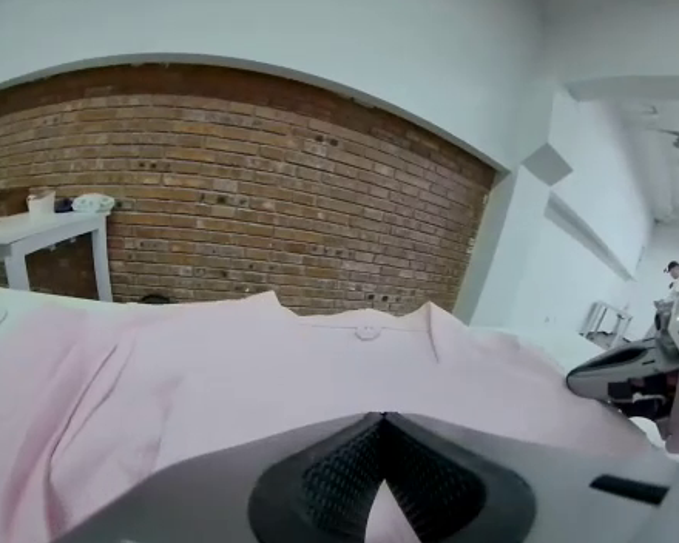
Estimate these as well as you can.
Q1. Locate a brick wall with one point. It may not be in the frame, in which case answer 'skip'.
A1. [193, 175]

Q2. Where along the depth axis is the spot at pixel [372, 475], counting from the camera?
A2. about 0.082m

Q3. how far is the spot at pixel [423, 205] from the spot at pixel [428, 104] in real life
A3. about 0.542m

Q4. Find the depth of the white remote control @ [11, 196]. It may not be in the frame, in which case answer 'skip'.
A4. skip

